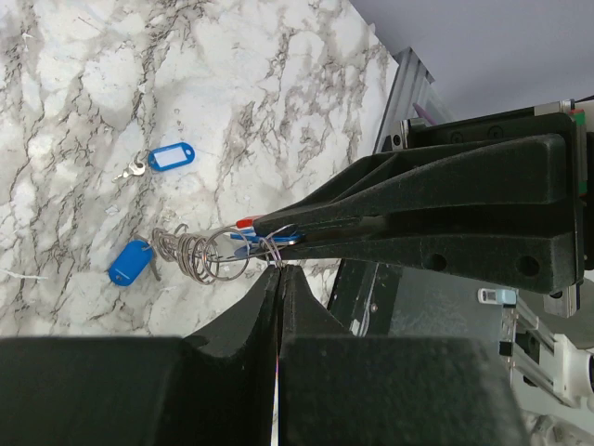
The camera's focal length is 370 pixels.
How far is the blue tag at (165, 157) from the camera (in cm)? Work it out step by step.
Physical size ≈ 4.6 cm
Endpoints: (148, 162), (193, 151)
Apparent size = √((193 − 148)² + (162 − 151)²) = 46 px
Distance = focal length × physical size / apparent size = 370 × 4.6 / 46 = 37.0 cm
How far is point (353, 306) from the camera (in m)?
0.50
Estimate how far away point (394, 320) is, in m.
0.55
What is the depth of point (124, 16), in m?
0.34
